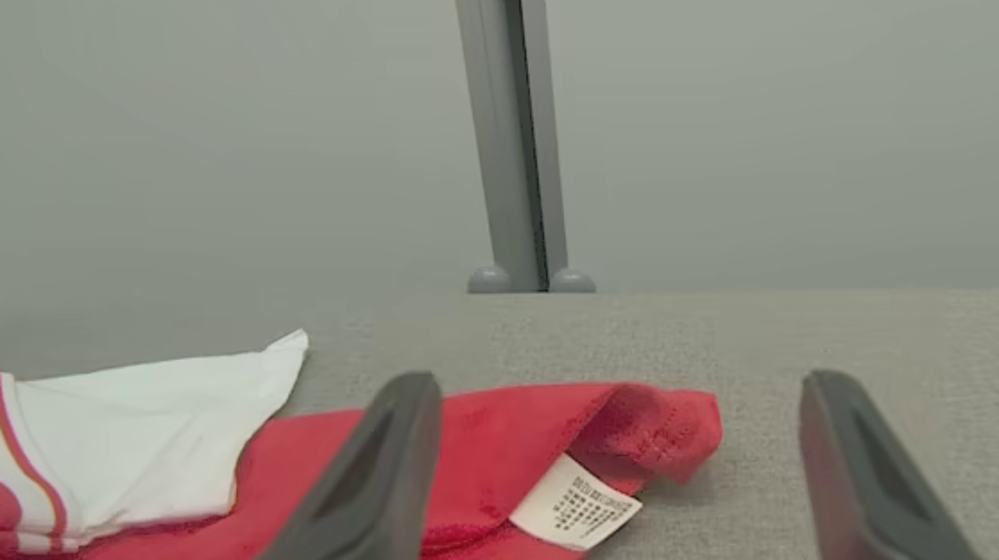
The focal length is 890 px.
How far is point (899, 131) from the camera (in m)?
0.67
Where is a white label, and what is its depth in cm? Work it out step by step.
Location: (575, 510)
Edges: (535, 487), (609, 533)
Apparent span = sqrt((609 - 535)**2 + (533 - 487)**2) = 87 px
Real span ~ 2.6 cm
Depth = focal length * real span / apparent span = 890 * 2.6 / 87 = 26.6 cm
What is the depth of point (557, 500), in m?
0.26
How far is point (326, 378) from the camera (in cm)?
35.5
